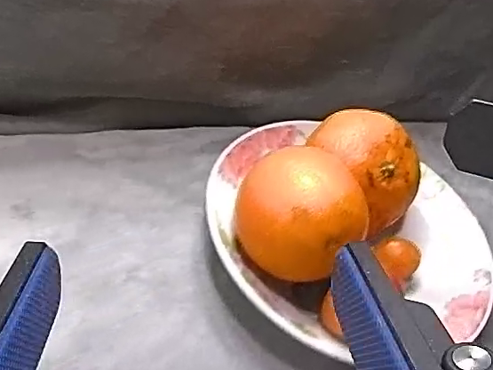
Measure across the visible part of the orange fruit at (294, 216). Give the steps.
Actual size: about 6.1 cm
Endpoints: (252, 260), (345, 165)
Size in pixels = sqrt((345 - 252)^2 + (260 - 165)^2) = 133 px
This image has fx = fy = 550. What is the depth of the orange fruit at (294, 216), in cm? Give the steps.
Distance from the camera = focal length * actual size / size in pixels = 550 * 6.1 / 133 = 25.2 cm
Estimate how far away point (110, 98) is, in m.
0.338
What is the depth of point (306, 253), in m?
0.230
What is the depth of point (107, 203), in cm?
29.7
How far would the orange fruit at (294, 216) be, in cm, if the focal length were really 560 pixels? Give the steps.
Distance from the camera = focal length * actual size / size in pixels = 560 * 6.1 / 133 = 25.7 cm
